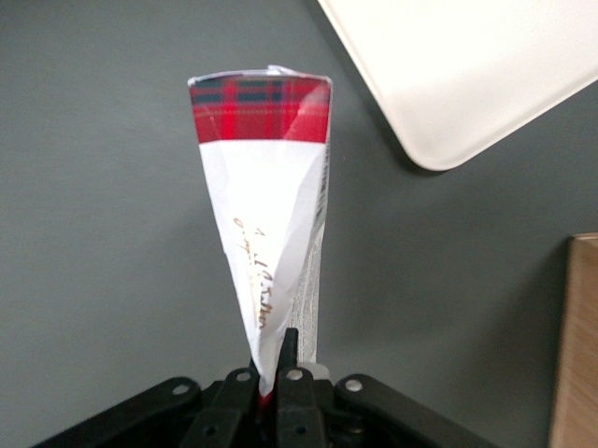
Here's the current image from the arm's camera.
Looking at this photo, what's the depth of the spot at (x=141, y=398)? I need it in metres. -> 0.105m.
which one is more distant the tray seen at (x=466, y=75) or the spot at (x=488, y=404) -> The spot at (x=488, y=404).
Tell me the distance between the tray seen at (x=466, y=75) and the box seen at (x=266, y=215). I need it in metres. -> 0.246m.
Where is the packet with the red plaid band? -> It is held between the black gripper's fingers, above the grey surface.
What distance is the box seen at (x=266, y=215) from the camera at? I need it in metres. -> 0.119m.
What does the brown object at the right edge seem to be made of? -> It seems to be made of wood or a wood-look material.
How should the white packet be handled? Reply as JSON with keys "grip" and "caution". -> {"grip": "light pinch", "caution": "avoid crushing or tearing the thin wrapper"}
